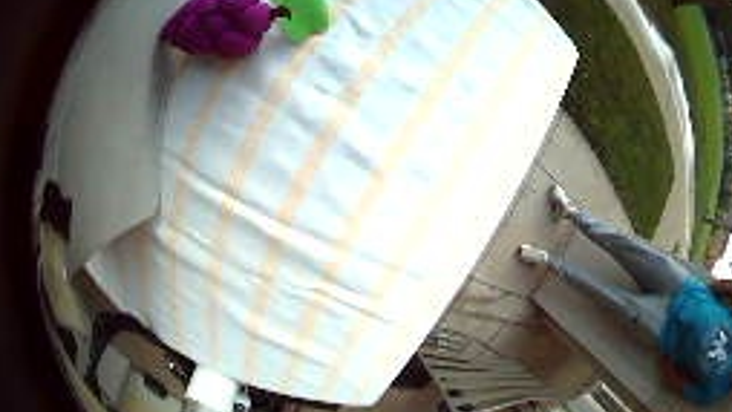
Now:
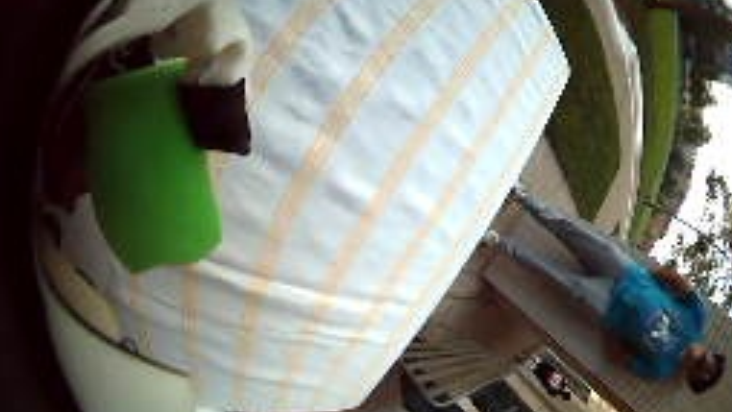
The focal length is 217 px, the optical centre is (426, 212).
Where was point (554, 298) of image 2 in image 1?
[607, 320]
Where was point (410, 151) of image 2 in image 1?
[416, 119]
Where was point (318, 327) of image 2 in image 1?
[333, 288]
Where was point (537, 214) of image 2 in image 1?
[587, 230]
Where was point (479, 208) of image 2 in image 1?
[495, 182]
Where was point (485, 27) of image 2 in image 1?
[475, 17]
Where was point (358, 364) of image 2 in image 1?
[374, 347]
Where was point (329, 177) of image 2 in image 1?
[345, 138]
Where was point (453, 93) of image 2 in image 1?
[452, 71]
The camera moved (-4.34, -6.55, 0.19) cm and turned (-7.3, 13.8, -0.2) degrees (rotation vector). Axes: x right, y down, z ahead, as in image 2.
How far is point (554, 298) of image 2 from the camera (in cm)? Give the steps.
Match in image 1: (607, 320)
Lens distortion: too large to triangulate
Depth by eye ≈ 130.9 cm
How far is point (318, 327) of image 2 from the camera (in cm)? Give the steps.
Match in image 1: (333, 288)
Lens distortion: too large to triangulate
Depth by eye ≈ 20.3 cm
